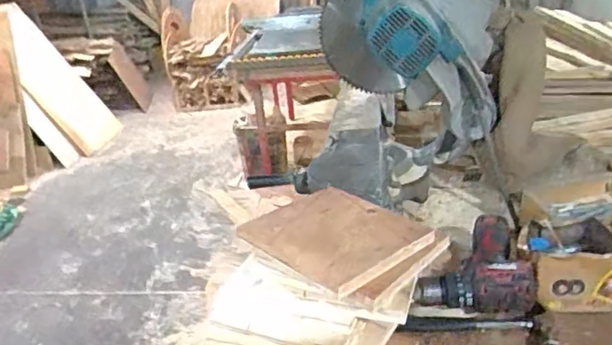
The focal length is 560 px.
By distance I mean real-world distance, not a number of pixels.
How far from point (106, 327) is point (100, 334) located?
3.1cm

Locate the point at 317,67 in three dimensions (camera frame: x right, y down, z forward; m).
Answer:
(0.044, -0.421, 2.252)

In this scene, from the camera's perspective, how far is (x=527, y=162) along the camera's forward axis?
898 millimetres

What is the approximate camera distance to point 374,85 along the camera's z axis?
0.977 m

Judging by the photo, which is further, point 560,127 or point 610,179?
point 560,127

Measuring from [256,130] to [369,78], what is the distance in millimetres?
1603

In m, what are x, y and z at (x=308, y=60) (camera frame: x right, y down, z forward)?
(0.009, -0.448, 2.244)

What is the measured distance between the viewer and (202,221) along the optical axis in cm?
246.3

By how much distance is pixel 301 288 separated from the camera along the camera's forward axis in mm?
644

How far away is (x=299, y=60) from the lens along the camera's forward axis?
7.496 feet

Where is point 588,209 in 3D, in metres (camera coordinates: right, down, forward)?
(0.422, 0.055, 0.842)

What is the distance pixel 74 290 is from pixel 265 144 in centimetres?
100.0

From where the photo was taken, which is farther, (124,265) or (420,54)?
(124,265)

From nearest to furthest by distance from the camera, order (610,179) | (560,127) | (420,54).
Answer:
1. (420,54)
2. (610,179)
3. (560,127)

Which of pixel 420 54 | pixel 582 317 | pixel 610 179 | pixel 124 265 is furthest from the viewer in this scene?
pixel 124 265

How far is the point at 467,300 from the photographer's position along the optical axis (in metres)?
0.693

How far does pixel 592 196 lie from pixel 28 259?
2212mm

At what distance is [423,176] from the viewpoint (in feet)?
3.312

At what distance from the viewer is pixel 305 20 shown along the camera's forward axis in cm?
279.6

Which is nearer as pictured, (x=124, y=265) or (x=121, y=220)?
(x=124, y=265)

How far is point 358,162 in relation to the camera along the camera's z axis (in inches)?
42.07

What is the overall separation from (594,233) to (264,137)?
1.909 meters

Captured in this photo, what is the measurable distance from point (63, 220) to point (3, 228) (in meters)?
0.263
